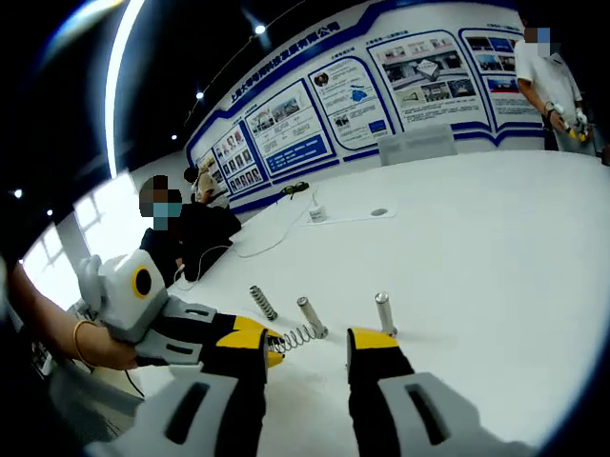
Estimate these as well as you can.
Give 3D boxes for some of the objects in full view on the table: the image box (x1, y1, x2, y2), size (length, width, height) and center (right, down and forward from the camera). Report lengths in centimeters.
1. silver metal pin: [296, 297, 329, 339]; [1.3, 0.7, 5.7]; [1.0, 9.7, 19.9] cm

